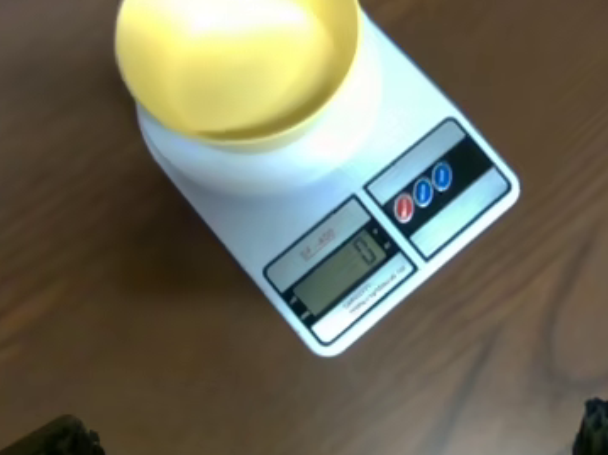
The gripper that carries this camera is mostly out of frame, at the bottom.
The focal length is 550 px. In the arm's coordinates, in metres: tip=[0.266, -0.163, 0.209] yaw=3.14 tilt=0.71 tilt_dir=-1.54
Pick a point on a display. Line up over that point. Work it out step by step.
Display: at (337, 268)
Spot straight below the gripper: (346, 408)
Error right in the picture ≈ -0.005 m
Error up in the picture ≈ 0.075 m
Picture right, in the arm's axes = (cos(yaw), sin(yaw)) = (cos(3.14), sin(3.14)) = (-1.000, 0.002)
Picture up, in the arm's axes = (-sin(yaw), cos(yaw)) = (-0.002, -1.000)
Move = error right × picture right + error up × picture up = -0.005 × (-1.000, 0.002) + 0.075 × (-0.002, -1.000) = (0.005, -0.075) m
Goal = tip + move = (0.266, -0.163) + (0.005, -0.075) = (0.271, -0.238) m
Distance to move = √(0.005² + (-0.075)²) = 0.075 m
Lined up to begin with (within 0.02 m)? 0.075 ≥ 0.02, so no
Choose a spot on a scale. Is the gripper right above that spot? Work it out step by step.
Scale: at (368, 234)
Spot straight below the gripper: (346, 408)
Error right in the picture ≈ 0.012 m
Error up in the picture ≈ 0.094 m
Picture right, in the arm's axes = (cos(yaw), sin(yaw)) = (cos(3.14), sin(3.14)) = (-1.000, 0.002)
Picture up, in the arm's axes = (-sin(yaw), cos(yaw)) = (-0.002, -1.000)
Move = error right × picture right + error up × picture up = 0.012 × (-1.000, 0.002) + 0.094 × (-0.002, -1.000) = (-0.012, -0.094) m
Goal = tip + move = (0.266, -0.163) + (-0.012, -0.094) = (0.254, -0.257) m
Distance to move = √((-0.012)² + (-0.094)²) = 0.095 m
Lined up (within 0.02 m)? 0.095 ≥ 0.02, so no
